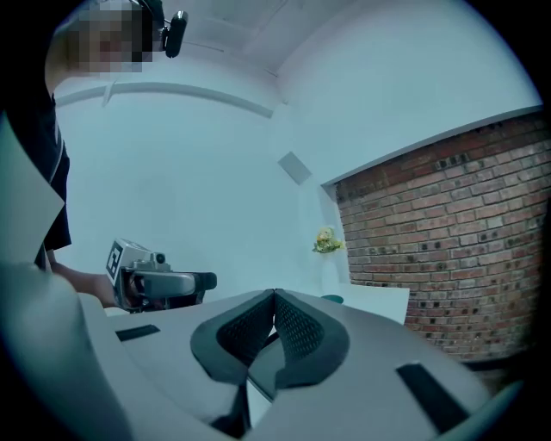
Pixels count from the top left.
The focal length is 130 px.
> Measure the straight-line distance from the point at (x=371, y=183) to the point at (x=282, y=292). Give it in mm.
approximately 899 mm
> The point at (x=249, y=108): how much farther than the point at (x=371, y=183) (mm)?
approximately 125 mm
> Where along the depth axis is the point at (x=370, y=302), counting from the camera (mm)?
approximately 429 mm
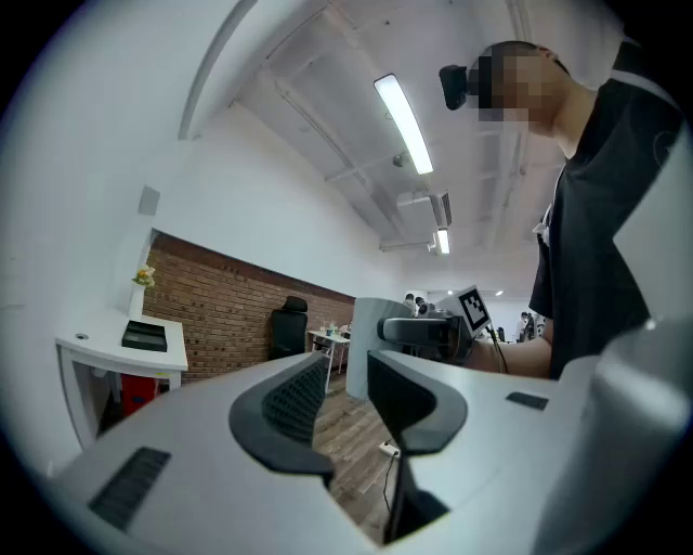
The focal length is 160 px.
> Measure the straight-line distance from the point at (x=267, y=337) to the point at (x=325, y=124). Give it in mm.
approximately 2761 mm
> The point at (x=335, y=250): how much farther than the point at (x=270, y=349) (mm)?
approximately 822 mm
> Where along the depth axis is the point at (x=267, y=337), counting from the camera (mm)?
approximately 1759 mm
